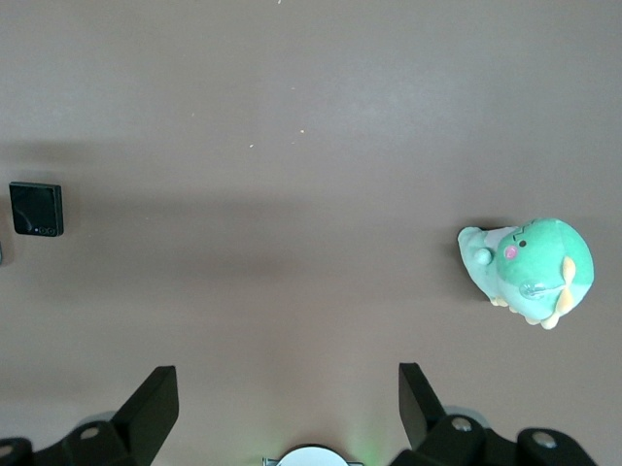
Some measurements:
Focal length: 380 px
**Give me the range from the camera to the phone seen at (36,208). (Unit: inches)**
23.2 in

**does the table seen at (289,382) sit further than 20 in away from the lens**
yes

**Could you tell me how far apart the point at (431,227) and the phone seen at (36,208) really are? (Unit: inches)**
24.6 in

**How much distance separates the camera from the point at (2,179)? (Unit: inches)**
23.5 in

**What's the difference between how far the point at (559,408) is and how far the point at (346,77) is from the camera? (Unit: inches)**
4.6 in

**From this vantage point, how far off is the point at (296,209)? (Unit: inches)**
23.3 in

**How long would a straight line from the table seen at (289,382) to the point at (249,76) be? (Unit: inches)**
20.1 in

**Measure the point at (559,408) to the point at (2,179), straight line. (Unit: inches)**
40.0 in

